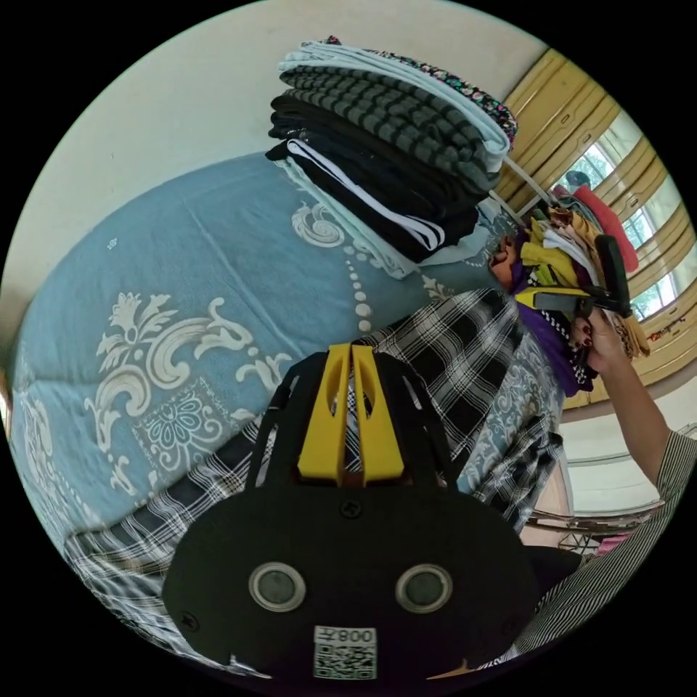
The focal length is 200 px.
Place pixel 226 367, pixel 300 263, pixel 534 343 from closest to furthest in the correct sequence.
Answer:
pixel 226 367 → pixel 300 263 → pixel 534 343

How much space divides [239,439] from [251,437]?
0.017m

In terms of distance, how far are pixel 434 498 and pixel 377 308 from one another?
318mm

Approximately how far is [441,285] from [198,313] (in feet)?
1.522

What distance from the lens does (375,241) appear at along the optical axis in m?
0.344

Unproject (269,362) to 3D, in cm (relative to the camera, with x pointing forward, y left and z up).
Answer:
(26.9, 11.2, -1.0)

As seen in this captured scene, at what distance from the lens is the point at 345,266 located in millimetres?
351

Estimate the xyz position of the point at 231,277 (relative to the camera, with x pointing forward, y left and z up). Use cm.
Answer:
(28.3, 19.2, 12.5)

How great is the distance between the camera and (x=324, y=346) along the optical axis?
29.6 cm

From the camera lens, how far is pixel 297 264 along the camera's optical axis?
32.4 cm

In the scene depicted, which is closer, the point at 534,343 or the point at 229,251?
the point at 229,251

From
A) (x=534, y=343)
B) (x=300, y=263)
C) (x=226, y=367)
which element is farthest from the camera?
(x=534, y=343)

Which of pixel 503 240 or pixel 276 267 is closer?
pixel 276 267

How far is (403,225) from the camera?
1.020ft

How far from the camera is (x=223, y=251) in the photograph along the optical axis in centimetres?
28.9

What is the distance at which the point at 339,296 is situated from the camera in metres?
0.329

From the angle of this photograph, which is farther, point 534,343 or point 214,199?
point 534,343

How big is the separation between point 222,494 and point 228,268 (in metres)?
0.336

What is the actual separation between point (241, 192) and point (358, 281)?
353mm

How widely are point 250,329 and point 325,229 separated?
254 millimetres

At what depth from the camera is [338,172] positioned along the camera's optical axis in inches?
12.17

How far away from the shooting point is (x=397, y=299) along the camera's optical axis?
0.361 m

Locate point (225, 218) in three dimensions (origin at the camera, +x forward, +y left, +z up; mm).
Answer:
(305, 248, 270)
